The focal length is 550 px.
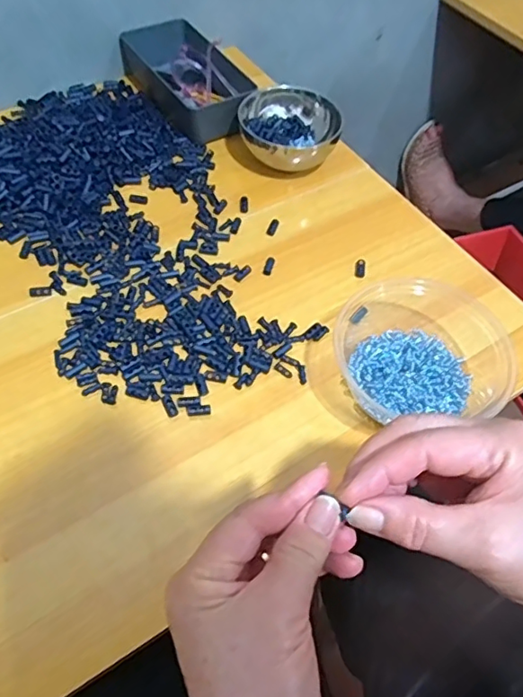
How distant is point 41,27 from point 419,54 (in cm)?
65.4

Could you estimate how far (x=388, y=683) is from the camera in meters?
0.424

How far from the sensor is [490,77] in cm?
123.4

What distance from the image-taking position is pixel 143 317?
48.8 centimetres

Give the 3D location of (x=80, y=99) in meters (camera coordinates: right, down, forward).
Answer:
(-0.215, -0.296, 0.653)

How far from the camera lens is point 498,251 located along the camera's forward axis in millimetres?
1029

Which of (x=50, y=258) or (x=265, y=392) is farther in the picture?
(x=50, y=258)

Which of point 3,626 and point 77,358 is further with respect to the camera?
point 77,358

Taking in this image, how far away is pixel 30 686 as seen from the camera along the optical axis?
1.083 feet

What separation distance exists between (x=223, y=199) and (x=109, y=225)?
0.120 meters

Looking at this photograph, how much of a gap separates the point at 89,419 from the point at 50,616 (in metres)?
0.140

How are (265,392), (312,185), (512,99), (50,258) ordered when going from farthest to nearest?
(512,99)
(312,185)
(50,258)
(265,392)

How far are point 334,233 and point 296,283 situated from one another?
0.269 feet

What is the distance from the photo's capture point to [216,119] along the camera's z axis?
608mm

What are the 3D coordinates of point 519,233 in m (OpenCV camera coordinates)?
(0.467, -0.209, 0.993)

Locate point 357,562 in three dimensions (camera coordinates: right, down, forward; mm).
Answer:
(48, 108, 277)

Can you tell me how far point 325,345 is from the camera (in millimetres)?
481

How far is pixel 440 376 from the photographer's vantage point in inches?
17.89

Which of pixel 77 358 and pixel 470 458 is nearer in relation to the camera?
pixel 470 458

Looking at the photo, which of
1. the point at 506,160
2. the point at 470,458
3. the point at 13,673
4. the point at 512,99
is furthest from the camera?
the point at 506,160

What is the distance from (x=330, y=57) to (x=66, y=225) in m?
0.546

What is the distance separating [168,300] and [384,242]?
0.227 m

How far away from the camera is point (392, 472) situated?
265mm
